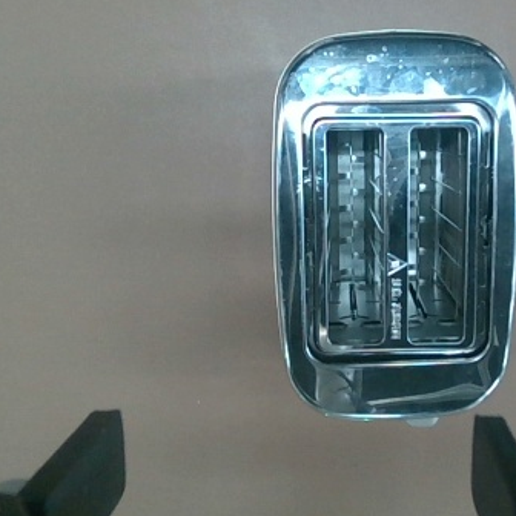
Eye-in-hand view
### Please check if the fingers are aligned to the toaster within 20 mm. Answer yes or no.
No.

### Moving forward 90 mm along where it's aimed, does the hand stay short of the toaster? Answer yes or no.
Yes.

